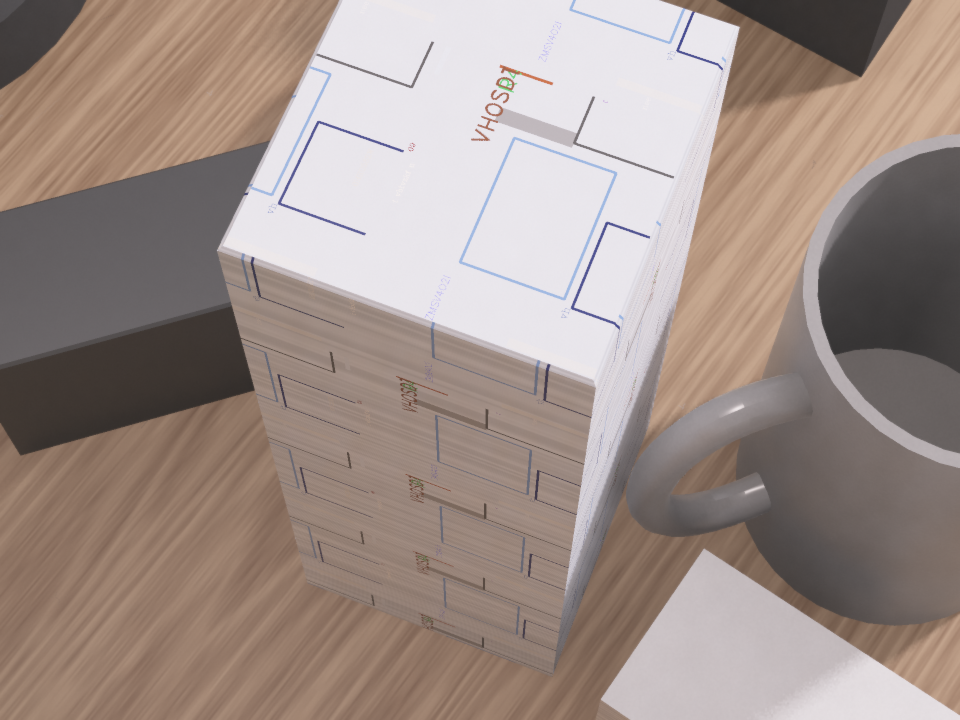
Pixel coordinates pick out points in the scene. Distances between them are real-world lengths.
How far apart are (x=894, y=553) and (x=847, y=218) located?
0.077 m

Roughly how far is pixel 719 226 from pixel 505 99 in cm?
21.5

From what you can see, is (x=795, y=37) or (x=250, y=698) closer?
(x=250, y=698)

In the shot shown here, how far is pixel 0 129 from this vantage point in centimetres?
55.2

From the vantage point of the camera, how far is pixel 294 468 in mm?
418

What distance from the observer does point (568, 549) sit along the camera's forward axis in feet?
1.301

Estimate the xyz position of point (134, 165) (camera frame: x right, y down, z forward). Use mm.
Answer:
(-94, -53, 548)

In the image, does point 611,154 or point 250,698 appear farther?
point 250,698

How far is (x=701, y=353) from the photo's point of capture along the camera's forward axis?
52.7 cm

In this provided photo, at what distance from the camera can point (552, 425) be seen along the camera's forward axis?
1.111ft

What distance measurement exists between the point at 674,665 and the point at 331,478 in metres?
0.092

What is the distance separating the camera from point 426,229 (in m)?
0.326

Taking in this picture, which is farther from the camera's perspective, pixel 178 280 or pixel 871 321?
pixel 871 321

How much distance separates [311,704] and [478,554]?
0.090m

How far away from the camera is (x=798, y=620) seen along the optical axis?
0.451 meters

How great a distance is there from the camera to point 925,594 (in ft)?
1.554

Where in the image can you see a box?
(472, 294)

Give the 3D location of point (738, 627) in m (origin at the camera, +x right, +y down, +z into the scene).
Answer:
(0.058, 0.060, 0.451)
